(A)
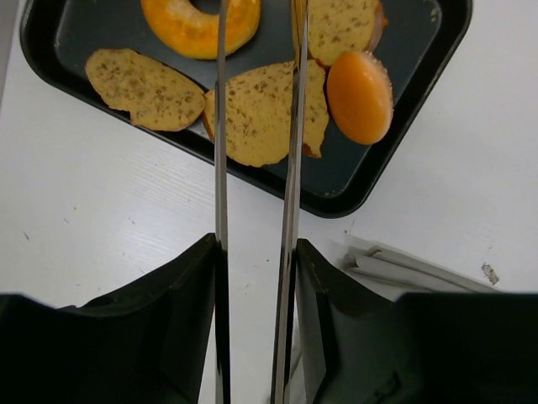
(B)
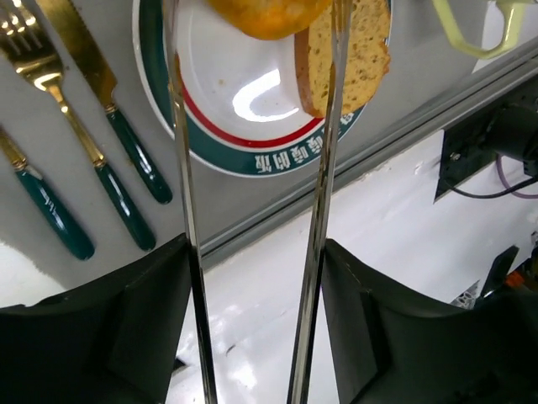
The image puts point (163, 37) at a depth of 19.9 cm.
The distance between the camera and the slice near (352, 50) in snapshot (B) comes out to 24.7 cm.
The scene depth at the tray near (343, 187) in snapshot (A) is 34.2 cm.
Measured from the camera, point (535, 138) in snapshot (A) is 33.4 cm away.
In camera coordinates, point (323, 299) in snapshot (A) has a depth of 7.8 cm.
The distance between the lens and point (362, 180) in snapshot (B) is 37.8 cm.
